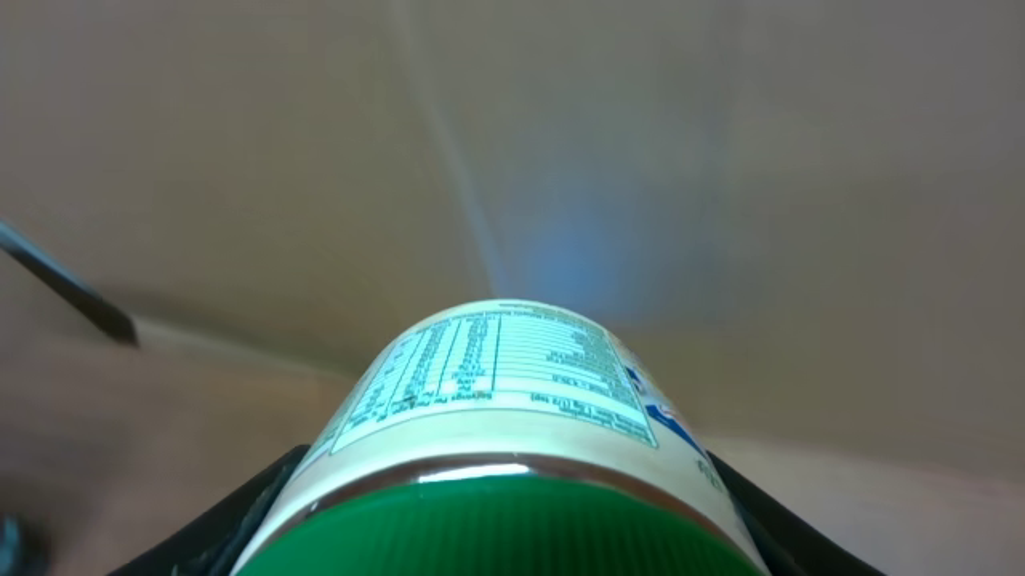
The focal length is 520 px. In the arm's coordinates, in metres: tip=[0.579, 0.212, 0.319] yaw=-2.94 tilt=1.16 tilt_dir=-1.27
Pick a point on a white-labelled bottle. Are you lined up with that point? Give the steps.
White-labelled bottle: at (505, 399)
Where the gripper would land if it went straight down: (506, 475)
Error right in the picture ≈ 0.007 m
Error up in the picture ≈ 0.000 m
Picture right, in the arm's axes = (cos(yaw), sin(yaw)) = (cos(-2.94), sin(-2.94)) = (-0.980, -0.200)
Picture up, in the arm's axes = (-sin(yaw), cos(yaw)) = (0.200, -0.980)
Move = error right × picture right + error up × picture up = 0.007 × (-0.980, -0.200) + 0.000 × (0.200, -0.980) = (-0.007, -0.001) m
Target = tip + move = (0.579, 0.212) + (-0.007, -0.001) = (0.572, 0.211) m
Distance to move = √((-0.007)² + (-0.001)²) = 0.007 m
Lined up (within 0.02 m)? 0.007 < 0.02, so yes
